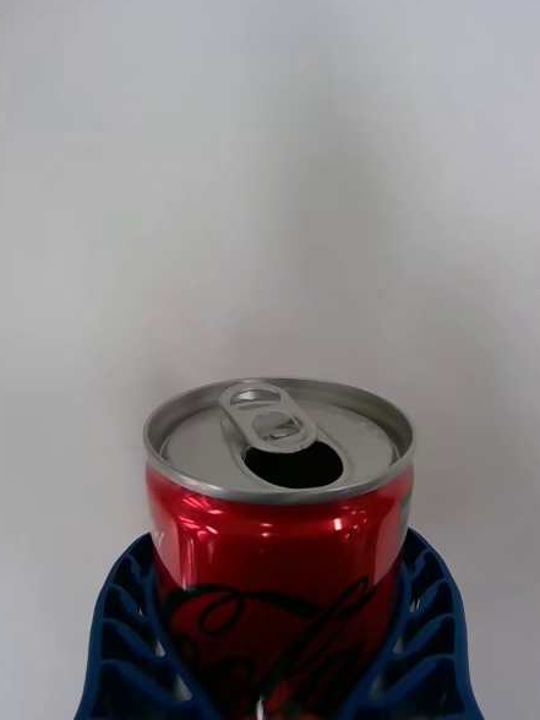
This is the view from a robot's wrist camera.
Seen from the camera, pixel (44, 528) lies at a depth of 18.6 centimeters.
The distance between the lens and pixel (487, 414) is 16.5 centimeters.
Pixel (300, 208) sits 18.0 centimeters from the camera.
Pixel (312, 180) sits 18.0 centimeters from the camera.
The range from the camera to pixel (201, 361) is 18.1 centimeters.
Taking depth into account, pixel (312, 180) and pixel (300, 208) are 1.1 centimeters apart.
